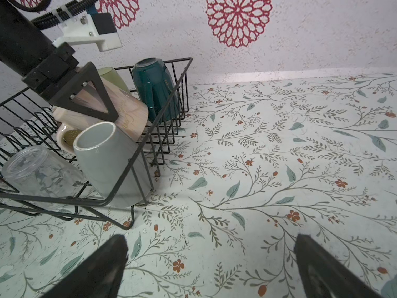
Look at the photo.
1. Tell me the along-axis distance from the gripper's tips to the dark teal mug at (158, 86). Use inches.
12.1 in
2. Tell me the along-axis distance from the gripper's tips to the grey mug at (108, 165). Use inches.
4.8 in
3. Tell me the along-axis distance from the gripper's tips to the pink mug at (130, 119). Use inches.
7.9 in
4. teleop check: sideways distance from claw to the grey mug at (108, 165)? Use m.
0.125 m left
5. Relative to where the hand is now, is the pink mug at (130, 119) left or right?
left
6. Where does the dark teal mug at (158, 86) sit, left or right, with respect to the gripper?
left
